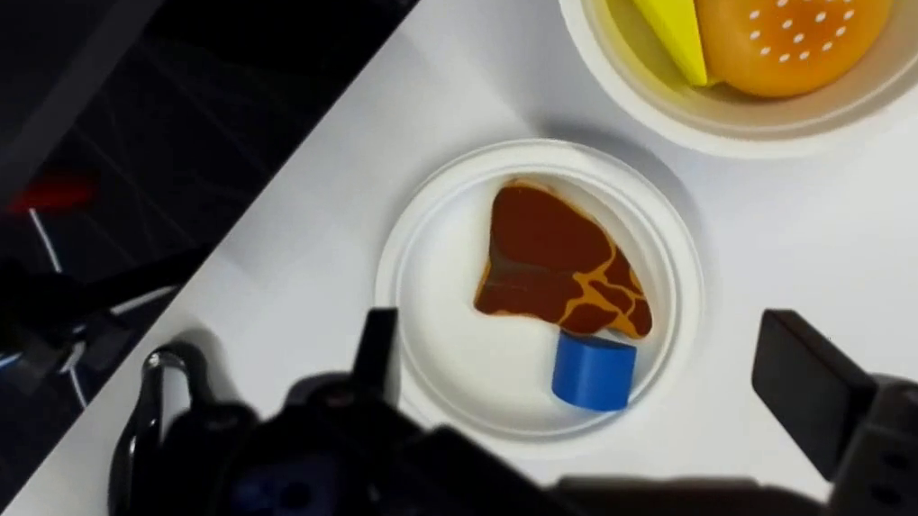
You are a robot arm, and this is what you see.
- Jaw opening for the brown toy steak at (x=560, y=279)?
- 6.4 centimeters
